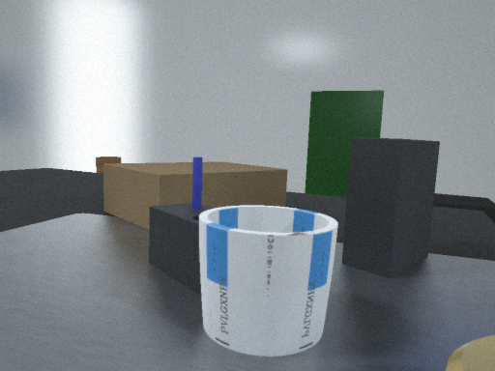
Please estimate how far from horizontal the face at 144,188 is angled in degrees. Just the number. 90
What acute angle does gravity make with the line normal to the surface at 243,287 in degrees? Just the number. 86
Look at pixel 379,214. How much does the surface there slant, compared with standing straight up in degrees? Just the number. 0
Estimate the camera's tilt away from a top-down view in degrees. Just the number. 83
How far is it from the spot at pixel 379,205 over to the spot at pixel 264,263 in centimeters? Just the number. 16
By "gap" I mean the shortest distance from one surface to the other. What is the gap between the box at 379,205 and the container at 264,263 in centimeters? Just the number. 9
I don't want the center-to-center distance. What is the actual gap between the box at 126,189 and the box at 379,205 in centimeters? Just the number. 17
